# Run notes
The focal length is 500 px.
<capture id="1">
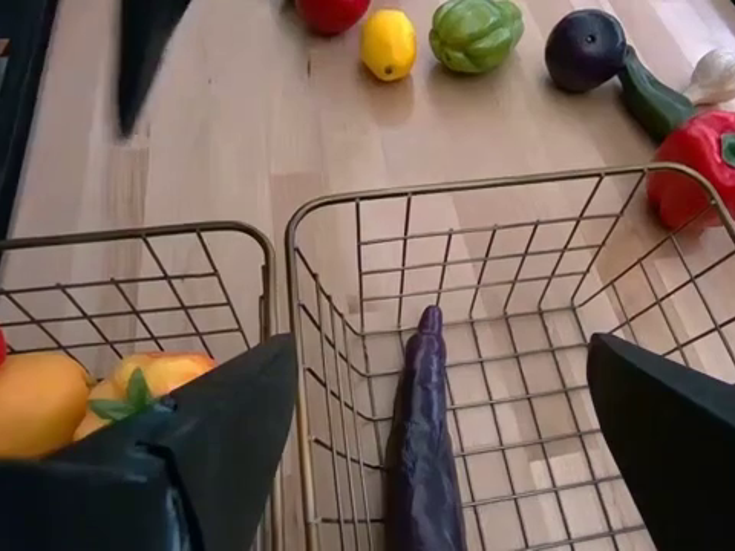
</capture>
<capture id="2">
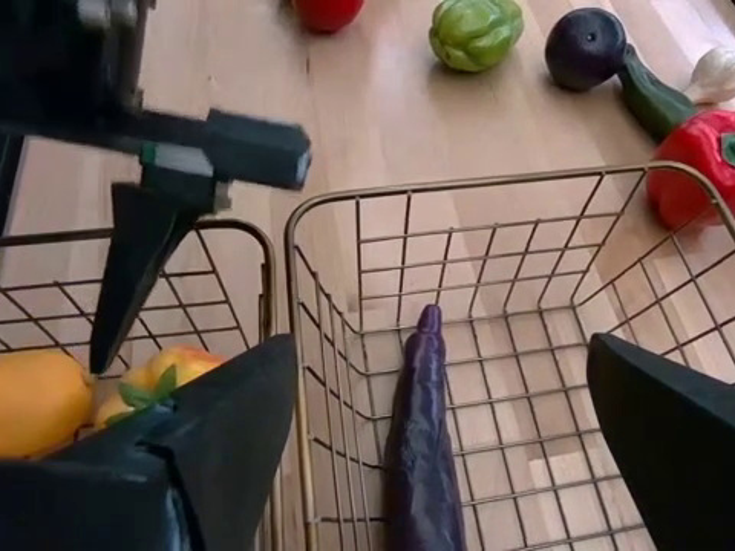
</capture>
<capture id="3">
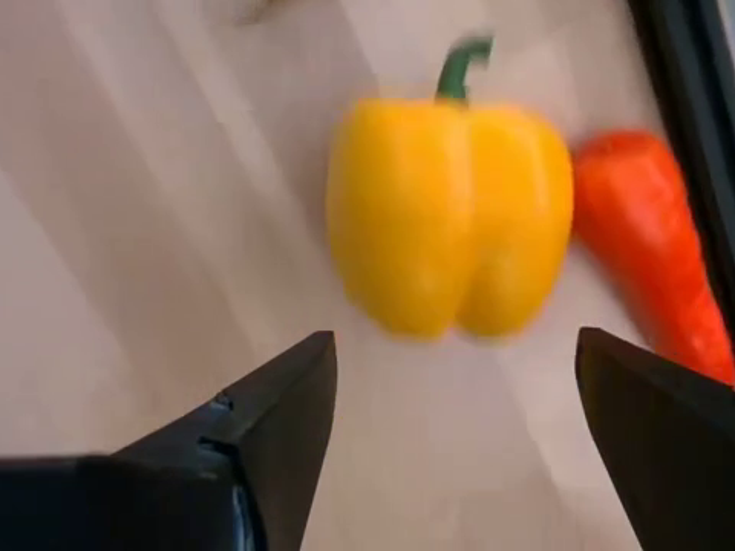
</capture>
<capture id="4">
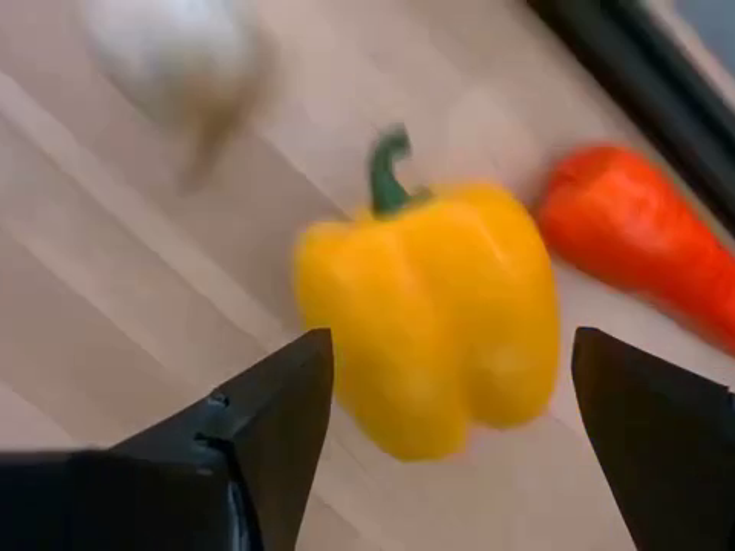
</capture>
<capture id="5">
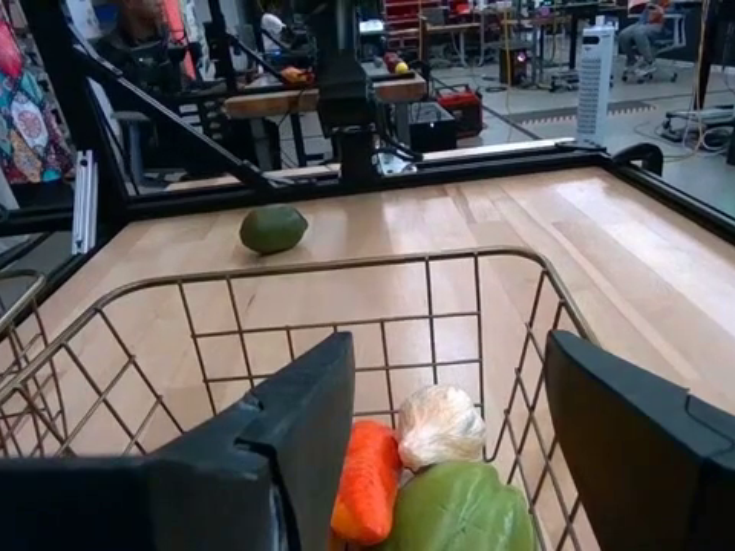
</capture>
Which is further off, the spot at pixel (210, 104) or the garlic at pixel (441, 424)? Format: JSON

{"estimate": "spot at pixel (210, 104)"}

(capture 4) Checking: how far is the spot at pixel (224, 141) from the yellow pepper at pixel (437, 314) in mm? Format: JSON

{"estimate_mm": 109}

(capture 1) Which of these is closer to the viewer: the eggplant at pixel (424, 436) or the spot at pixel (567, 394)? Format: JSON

{"estimate": "eggplant at pixel (424, 436)"}

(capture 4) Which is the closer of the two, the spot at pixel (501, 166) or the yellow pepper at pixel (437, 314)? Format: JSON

{"estimate": "yellow pepper at pixel (437, 314)"}

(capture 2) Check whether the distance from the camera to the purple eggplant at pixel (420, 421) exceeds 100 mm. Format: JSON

{"estimate": true}

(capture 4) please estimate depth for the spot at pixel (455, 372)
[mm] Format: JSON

{"estimate_mm": 127}

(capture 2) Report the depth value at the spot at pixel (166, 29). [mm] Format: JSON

{"estimate_mm": 483}

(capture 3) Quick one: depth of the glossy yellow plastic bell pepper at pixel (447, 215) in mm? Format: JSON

{"estimate_mm": 128}

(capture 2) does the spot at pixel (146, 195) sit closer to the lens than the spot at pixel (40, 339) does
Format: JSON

{"estimate": true}

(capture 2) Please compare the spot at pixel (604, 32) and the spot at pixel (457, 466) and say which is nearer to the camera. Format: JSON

{"estimate": "spot at pixel (457, 466)"}

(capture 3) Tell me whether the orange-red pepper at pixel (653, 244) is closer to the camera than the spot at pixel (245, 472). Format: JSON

{"estimate": false}

